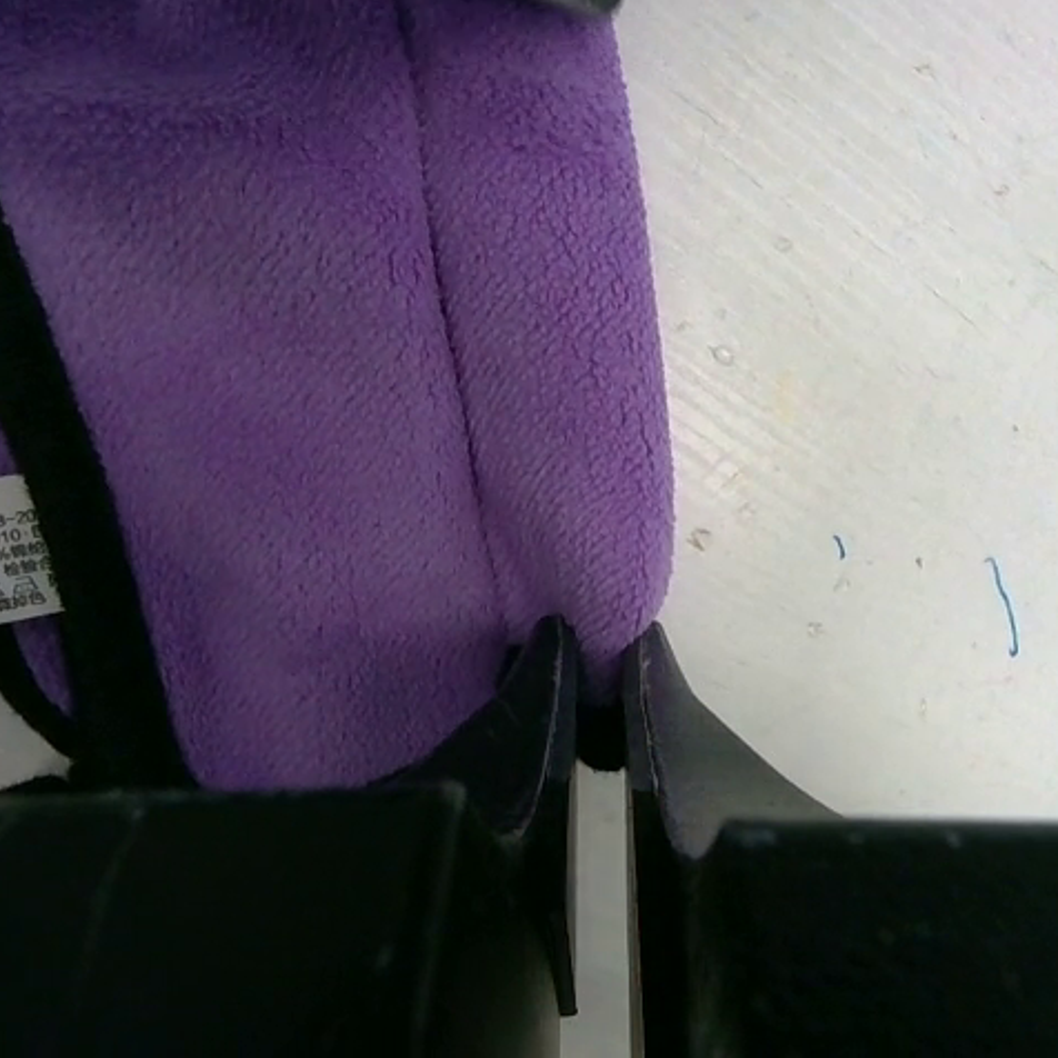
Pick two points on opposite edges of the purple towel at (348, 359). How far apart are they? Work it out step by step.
Real span ≈ 8.7 cm
Edge pixels: (77, 400), (653, 313)
Apparent span = sqrt((653 - 77)^2 + (400 - 313)^2) = 583 px
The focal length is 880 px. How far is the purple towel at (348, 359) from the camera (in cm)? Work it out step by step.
Distance from the camera = focal length * real span / apparent span = 880 * 8.7 / 583 = 13.1 cm
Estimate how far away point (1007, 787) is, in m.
0.20
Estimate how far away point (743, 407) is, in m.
0.17
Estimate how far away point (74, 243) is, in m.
0.12
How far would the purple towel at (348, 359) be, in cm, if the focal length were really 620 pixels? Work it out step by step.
Distance from the camera = focal length * real span / apparent span = 620 * 8.7 / 583 = 9.3 cm
